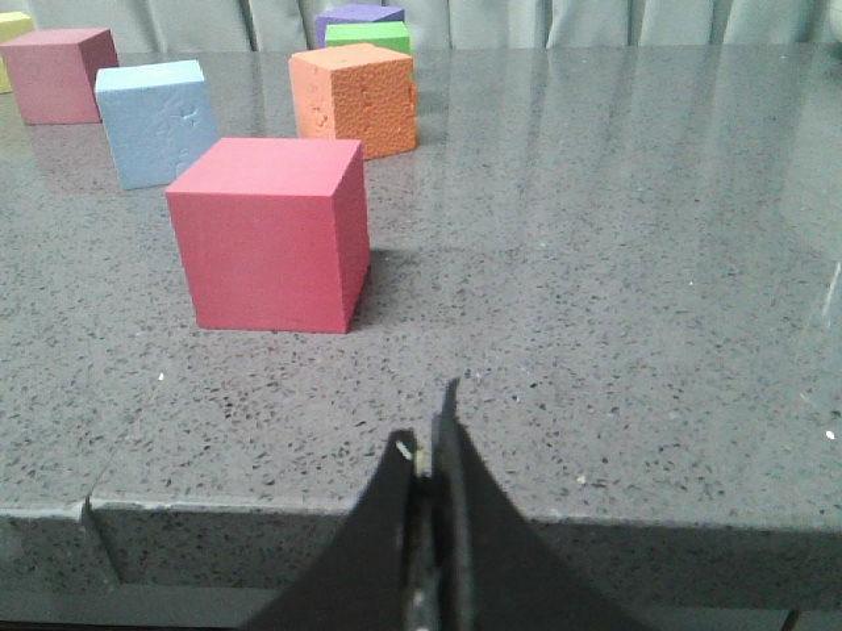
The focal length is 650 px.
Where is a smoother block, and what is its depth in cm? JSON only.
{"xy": [159, 121], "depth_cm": 38.5}
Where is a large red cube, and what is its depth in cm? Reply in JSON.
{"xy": [274, 233], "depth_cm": 23.8}
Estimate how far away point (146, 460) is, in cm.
20.5
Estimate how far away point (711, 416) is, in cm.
21.5
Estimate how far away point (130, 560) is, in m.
0.200
